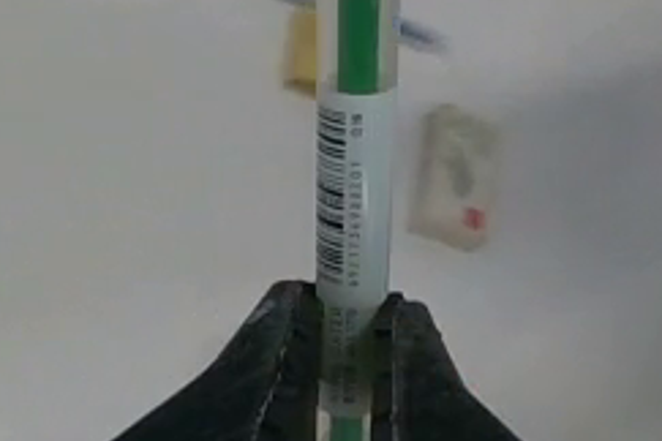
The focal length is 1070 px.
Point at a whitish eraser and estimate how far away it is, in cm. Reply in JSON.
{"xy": [461, 145], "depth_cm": 44.7}
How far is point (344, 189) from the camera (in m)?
0.13
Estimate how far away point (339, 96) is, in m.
0.13
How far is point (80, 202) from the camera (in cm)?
36.3
